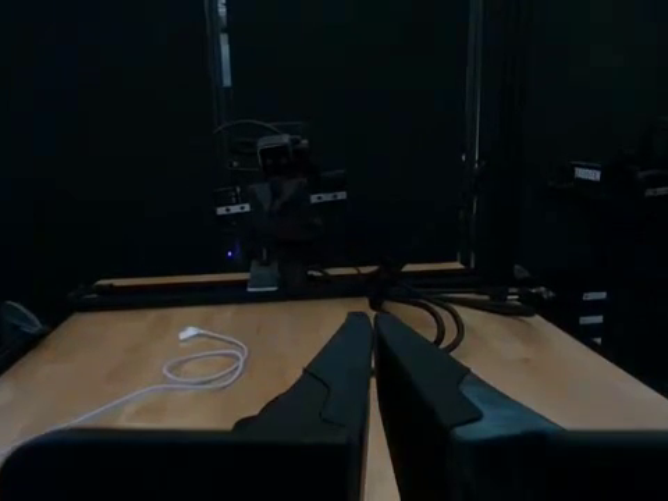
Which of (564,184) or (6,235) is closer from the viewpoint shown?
(564,184)

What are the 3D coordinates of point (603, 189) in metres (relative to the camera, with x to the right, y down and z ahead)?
(0.458, -0.103, 0.771)

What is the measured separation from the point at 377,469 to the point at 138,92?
3.441 ft

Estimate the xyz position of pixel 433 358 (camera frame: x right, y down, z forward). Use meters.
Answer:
(0.018, 0.019, 0.080)

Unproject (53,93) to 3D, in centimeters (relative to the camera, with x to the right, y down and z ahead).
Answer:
(-68.6, -38.3, 108.6)

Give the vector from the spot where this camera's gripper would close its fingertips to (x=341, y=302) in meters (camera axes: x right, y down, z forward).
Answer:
(0.004, 0.064, 0.621)

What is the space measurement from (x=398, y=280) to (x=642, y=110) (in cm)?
61.1

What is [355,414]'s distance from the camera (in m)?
0.061

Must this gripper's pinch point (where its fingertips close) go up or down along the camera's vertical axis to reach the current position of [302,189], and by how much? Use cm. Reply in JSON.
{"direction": "up", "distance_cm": 9.5}

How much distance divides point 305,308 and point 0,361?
0.405 metres

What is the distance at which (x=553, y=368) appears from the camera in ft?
1.712

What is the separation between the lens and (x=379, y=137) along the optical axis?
45.16 inches

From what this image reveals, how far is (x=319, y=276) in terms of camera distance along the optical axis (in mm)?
789

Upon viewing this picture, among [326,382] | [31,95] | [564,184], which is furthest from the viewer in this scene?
[31,95]

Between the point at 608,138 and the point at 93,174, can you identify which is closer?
the point at 608,138

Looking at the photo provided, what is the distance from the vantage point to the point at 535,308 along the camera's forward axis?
0.729 m

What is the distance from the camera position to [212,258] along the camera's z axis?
1.145 m

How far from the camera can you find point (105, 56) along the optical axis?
1074mm

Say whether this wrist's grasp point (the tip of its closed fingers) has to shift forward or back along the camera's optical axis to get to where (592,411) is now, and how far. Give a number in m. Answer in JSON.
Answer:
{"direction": "forward", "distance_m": 0.332}

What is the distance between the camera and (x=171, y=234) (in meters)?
1.139

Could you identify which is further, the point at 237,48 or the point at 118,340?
the point at 237,48

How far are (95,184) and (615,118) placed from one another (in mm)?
1180

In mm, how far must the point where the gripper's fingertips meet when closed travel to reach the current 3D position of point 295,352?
478

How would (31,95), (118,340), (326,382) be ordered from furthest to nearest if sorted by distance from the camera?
(31,95)
(118,340)
(326,382)

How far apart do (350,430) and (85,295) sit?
31.08 inches

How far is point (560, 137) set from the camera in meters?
0.866

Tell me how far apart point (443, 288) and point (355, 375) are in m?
0.703
